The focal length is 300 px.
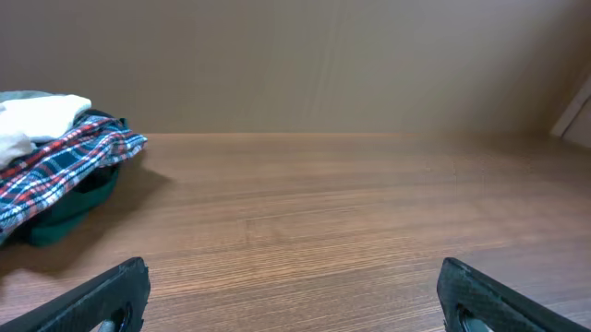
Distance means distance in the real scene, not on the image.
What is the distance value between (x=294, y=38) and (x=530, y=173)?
55.5 cm

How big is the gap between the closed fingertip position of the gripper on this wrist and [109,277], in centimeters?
5.1

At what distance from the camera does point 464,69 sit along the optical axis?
0.691m

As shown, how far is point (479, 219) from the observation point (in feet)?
1.469

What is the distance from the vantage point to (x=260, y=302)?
282 millimetres

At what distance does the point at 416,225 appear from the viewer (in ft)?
1.363

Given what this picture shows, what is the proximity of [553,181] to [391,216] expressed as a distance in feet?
1.380

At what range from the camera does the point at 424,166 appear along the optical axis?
1.921 feet

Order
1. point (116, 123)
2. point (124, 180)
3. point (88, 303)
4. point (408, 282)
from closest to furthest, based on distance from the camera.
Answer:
point (88, 303), point (408, 282), point (116, 123), point (124, 180)

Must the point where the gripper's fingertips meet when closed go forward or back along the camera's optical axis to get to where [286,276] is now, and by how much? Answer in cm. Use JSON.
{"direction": "forward", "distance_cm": 21.9}

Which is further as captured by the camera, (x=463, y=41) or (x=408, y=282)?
(x=463, y=41)

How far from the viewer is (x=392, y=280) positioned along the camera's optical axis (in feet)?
1.063

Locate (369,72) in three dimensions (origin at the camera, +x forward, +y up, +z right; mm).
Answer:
(631, 199, 156)

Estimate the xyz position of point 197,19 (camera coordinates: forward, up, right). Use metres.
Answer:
(0.498, 0.246, -0.165)

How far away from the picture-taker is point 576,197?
545 mm

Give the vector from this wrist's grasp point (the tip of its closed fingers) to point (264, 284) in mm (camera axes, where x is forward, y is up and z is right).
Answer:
(206, -85, -31)

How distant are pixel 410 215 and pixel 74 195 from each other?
1.395 feet

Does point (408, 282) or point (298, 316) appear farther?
point (408, 282)

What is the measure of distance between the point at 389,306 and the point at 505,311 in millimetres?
257

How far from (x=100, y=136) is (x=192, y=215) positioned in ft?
0.484

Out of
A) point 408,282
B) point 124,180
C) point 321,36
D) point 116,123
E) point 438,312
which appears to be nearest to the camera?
point 438,312

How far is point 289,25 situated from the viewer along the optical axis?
1.772 feet

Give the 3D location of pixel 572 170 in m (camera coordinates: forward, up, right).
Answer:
(0.656, -0.008, 0.613)

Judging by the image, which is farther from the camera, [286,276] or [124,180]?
[124,180]

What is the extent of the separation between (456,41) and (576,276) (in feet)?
1.626

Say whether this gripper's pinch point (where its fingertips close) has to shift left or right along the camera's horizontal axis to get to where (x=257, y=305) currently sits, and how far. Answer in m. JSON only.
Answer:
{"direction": "left", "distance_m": 0.035}

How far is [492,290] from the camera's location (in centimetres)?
7.1
